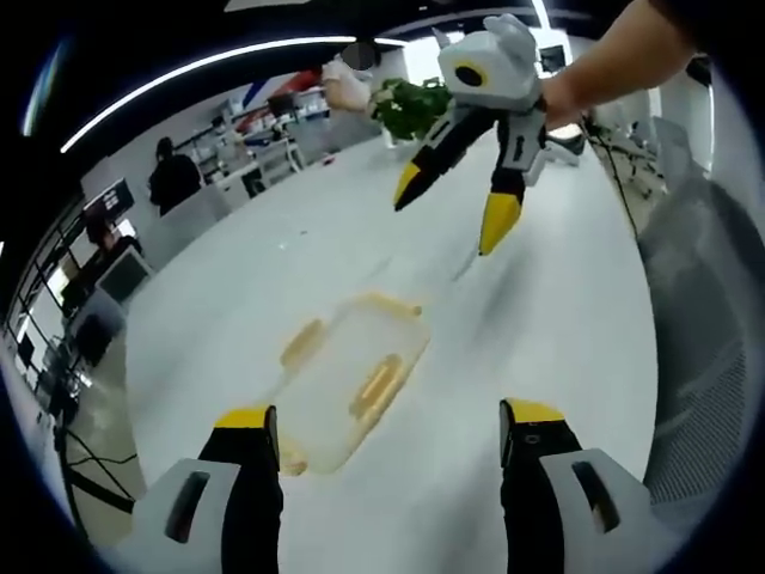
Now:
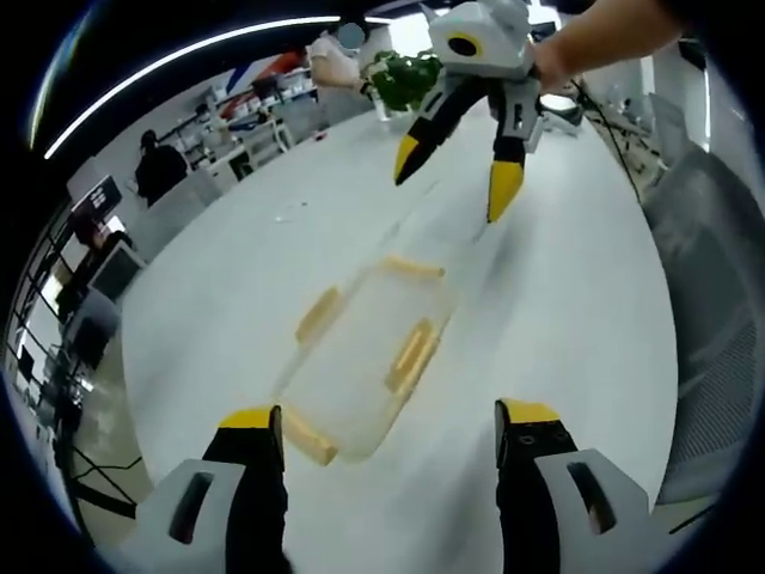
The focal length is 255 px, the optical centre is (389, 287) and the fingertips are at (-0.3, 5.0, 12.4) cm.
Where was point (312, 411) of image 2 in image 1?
[289, 429]
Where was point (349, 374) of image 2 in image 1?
[324, 400]
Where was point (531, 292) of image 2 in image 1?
[513, 328]
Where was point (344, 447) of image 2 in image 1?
[313, 464]
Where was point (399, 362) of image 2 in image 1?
[364, 394]
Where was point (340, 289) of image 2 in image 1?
[324, 322]
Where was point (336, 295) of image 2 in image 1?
[320, 327]
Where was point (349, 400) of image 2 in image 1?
[322, 422]
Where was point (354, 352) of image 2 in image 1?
[330, 380]
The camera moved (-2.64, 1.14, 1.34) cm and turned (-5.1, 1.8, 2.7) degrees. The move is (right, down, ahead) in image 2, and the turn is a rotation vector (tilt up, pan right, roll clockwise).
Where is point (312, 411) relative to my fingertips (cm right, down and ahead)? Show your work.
Match in image 1: (289, 429)
Lens distortion: too large to triangulate
Depth ≈ 18.2 cm
Right of the camera ≈ -6.2 cm
Down from the camera ≈ 10.0 cm
From the fingertips = (right, down, depth) - fingertips = (-6.2, 10.0, 18.2) - (-0.3, 5.0, 12.4) = (-5.9, 5.0, 5.8) cm
If I closed now, would that point be between the fingertips? no
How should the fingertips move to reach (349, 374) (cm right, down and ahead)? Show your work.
Match in image 1: (324, 400)
Lens distortion: too large to triangulate
Depth ≈ 19.9 cm
Right of the camera ≈ -3.3 cm
Down from the camera ≈ 7.2 cm
From the fingertips = (right, down, depth) - fingertips = (-3.3, 7.2, 19.9) - (-0.3, 5.0, 12.4) = (-3.0, 2.2, 7.5) cm
If I closed now, would that point be between the fingertips? no
